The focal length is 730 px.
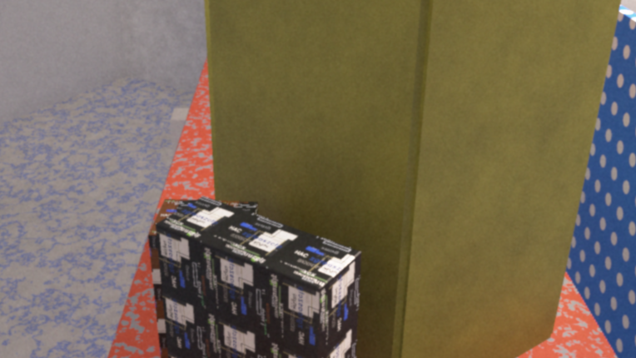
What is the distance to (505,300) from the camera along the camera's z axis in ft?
2.343

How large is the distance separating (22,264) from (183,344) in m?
2.102

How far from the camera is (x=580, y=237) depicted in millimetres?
1431

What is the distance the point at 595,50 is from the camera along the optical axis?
2.111ft

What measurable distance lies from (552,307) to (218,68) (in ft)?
1.424

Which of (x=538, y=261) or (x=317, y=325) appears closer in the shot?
(x=317, y=325)

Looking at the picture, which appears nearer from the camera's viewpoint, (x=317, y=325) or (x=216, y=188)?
(x=317, y=325)

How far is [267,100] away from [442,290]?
0.786 ft

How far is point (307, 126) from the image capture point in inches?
25.63

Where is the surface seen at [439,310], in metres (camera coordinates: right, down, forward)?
(0.108, 0.117, 0.650)

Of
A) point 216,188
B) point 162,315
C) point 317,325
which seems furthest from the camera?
point 216,188

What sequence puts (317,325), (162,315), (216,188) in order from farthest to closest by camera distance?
(216,188) → (162,315) → (317,325)

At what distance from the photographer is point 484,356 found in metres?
0.730

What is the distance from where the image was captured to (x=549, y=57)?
60.6 cm

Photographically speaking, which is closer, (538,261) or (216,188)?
(538,261)

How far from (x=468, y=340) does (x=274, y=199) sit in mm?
234

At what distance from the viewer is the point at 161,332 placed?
0.725 metres

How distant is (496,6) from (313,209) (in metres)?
0.249

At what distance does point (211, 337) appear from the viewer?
1.950ft

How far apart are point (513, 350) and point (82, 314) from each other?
179.3 centimetres

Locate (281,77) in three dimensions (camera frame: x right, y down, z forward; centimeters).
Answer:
(-3.3, -9.2, 66.5)

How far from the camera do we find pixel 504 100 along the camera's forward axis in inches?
23.26

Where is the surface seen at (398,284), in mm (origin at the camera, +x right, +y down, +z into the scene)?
(66, 87, 604)
